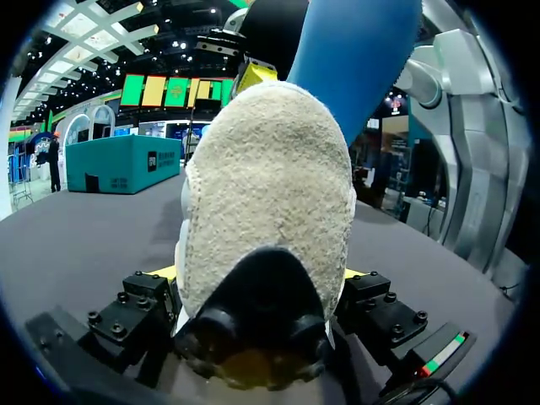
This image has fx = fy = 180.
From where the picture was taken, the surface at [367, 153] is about 259.2 centimeters away.
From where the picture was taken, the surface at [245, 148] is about 5.5 centimeters away.
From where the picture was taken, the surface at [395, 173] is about 193.0 centimeters away.
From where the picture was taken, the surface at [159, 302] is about 5.7 centimeters away.
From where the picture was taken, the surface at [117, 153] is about 29.9 centimeters away.
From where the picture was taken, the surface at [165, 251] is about 15.8 centimeters away.
